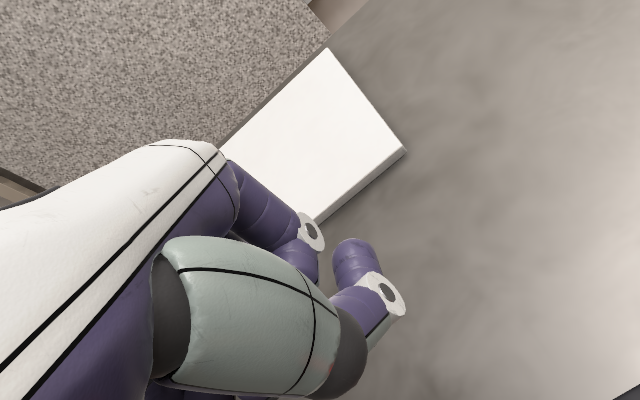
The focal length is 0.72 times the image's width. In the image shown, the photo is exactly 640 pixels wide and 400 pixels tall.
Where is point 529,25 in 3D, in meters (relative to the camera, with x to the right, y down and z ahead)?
(0.177, -0.148, 0.392)

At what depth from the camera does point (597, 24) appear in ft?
1.15

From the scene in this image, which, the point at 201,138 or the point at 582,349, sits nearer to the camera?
the point at 582,349

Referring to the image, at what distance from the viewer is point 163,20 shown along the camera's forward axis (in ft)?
3.45

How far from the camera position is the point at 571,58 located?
1.149 feet

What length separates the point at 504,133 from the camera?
0.35 meters

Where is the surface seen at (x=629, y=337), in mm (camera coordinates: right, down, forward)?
(163, 72, 244)

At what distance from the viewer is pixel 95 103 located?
1.13 m

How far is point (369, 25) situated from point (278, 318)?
51.8 centimetres

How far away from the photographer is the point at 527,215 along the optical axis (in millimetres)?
312

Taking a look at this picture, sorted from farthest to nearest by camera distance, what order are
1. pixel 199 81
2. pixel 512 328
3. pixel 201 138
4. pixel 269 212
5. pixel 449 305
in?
pixel 201 138 → pixel 199 81 → pixel 449 305 → pixel 512 328 → pixel 269 212

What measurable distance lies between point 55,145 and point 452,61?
107.5cm

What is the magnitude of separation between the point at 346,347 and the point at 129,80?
115.6 cm

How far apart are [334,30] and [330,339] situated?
4.193 ft

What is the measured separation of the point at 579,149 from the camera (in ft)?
1.02

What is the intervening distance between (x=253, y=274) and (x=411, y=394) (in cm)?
25.3

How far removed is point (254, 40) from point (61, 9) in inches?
16.43

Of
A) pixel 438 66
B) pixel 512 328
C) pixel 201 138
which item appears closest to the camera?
pixel 512 328

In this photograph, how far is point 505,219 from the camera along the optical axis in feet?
1.05

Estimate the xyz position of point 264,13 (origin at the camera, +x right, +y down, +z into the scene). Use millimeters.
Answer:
(-132, -445, 1105)

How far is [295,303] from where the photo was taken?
0.09m

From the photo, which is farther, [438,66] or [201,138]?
[201,138]

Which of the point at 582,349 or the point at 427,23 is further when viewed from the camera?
the point at 427,23
